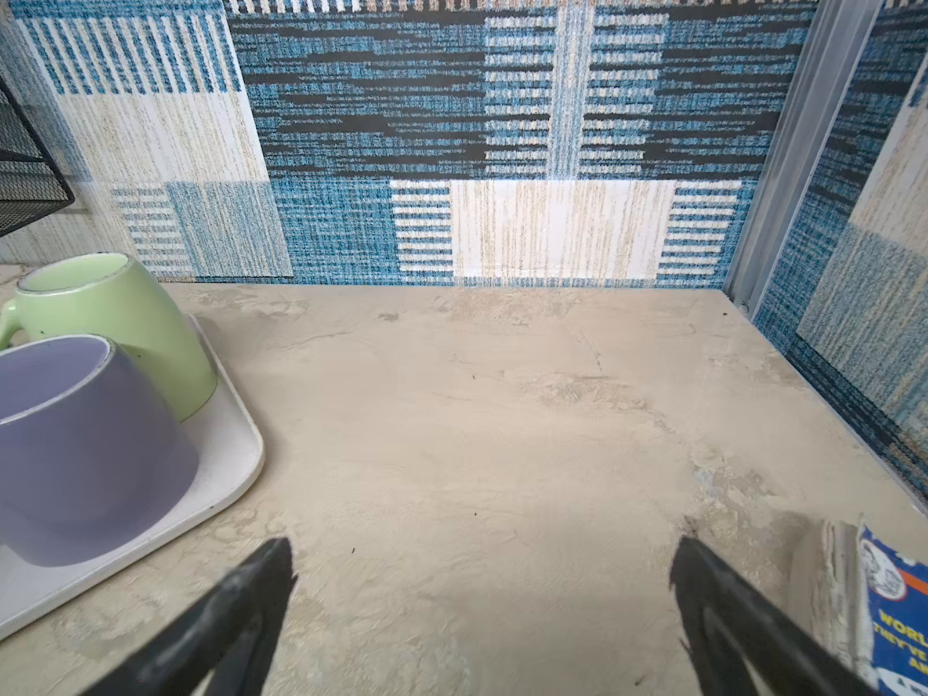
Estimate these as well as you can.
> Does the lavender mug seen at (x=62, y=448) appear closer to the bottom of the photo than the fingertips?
No.
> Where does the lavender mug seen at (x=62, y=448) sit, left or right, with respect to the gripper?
Left.
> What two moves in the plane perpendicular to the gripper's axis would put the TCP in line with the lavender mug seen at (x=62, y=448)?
Left 0.198 meters, down 0.034 meters.
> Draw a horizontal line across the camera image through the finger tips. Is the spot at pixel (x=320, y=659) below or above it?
Below.
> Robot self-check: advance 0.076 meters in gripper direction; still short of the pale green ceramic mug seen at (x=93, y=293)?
Yes.
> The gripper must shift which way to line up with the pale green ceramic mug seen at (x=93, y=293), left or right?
Left.
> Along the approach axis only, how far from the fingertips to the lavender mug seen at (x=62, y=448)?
0.079 meters.
